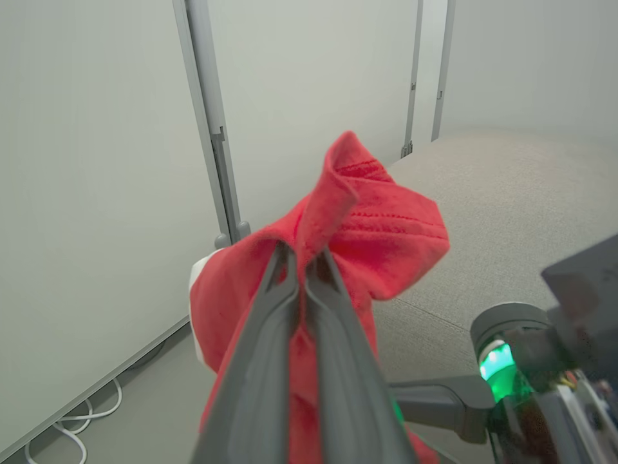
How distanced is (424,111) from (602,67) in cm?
65.4

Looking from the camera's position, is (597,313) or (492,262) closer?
(597,313)

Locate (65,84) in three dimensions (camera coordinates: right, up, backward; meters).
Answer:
(-0.382, 0.231, -0.472)

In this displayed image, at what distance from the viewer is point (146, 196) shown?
0.63 metres

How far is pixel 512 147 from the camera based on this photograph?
90.1 cm

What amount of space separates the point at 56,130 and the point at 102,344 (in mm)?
420

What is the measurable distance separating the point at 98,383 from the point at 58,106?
54.4 centimetres

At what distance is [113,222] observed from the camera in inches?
23.19

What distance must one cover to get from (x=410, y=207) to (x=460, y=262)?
0.40 m

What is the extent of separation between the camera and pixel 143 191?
621mm

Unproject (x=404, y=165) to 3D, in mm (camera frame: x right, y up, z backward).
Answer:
(265, 184, -859)

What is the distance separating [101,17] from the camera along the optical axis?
48.2 cm

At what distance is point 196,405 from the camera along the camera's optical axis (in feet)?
2.21

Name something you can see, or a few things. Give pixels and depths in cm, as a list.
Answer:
- seat (509, 206): 57.2 cm
- fabric (374, 238): 10.3 cm

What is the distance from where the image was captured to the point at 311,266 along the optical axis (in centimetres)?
8.8

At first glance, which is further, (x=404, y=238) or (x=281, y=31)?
(x=281, y=31)

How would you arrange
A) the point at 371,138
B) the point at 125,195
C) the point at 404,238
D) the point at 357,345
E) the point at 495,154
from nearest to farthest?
1. the point at 357,345
2. the point at 404,238
3. the point at 125,195
4. the point at 495,154
5. the point at 371,138

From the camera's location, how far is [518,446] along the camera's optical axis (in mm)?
109
